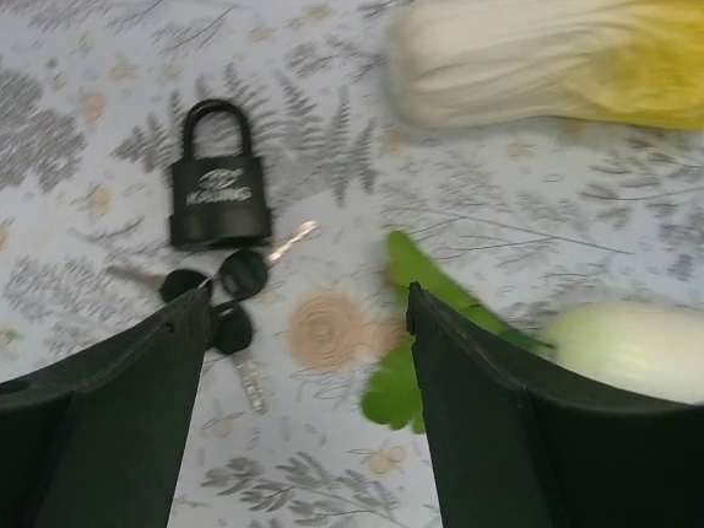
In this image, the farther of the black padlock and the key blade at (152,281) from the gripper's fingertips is the key blade.
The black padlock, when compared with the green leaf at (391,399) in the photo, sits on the left.
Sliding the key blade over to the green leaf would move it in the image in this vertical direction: down.
